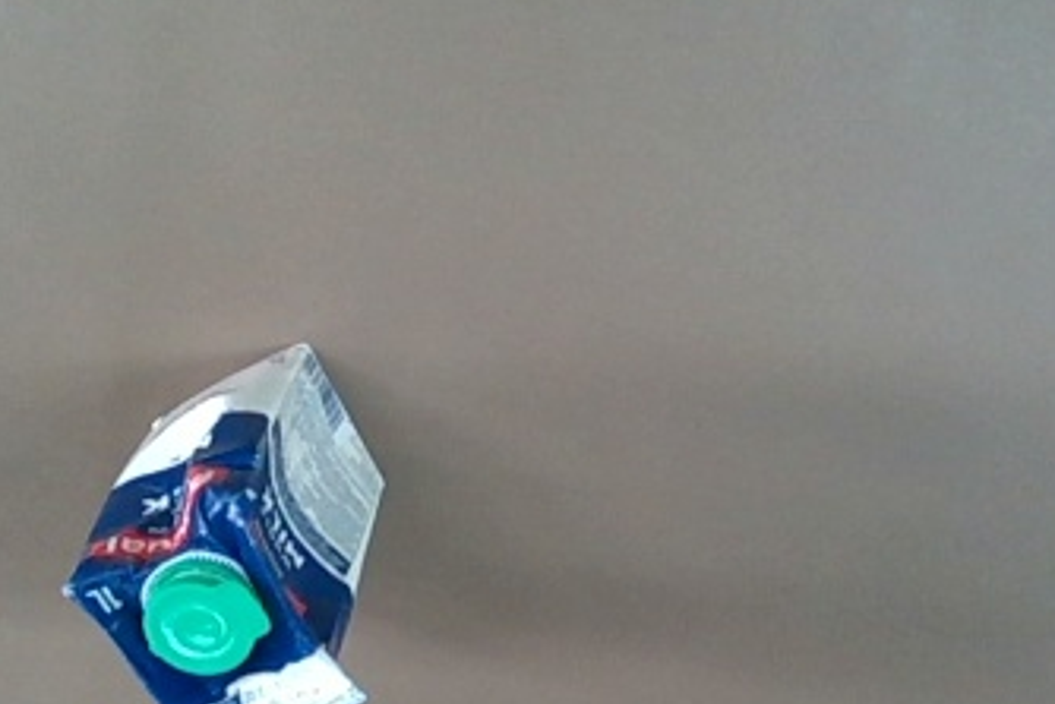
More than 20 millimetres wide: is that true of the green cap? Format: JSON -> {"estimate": true}
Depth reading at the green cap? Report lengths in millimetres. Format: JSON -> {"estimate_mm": 341}
